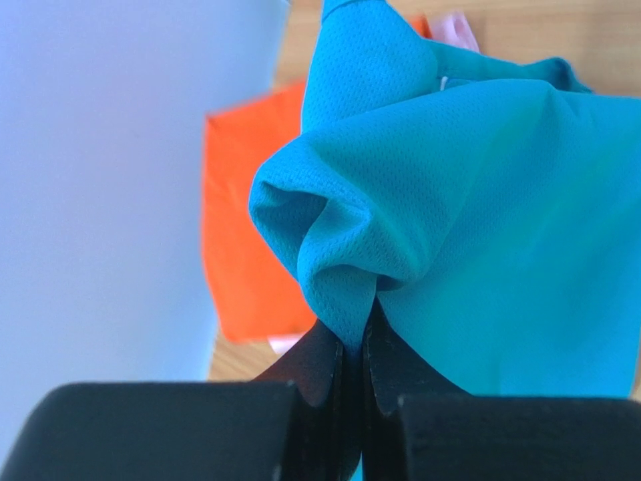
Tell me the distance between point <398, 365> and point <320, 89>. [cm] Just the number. 8
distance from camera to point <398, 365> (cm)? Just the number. 8
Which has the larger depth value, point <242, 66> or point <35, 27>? point <242, 66>
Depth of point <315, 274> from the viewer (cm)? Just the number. 10
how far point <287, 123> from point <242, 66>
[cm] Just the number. 16
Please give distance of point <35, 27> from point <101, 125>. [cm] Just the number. 8
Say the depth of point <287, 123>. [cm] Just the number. 34
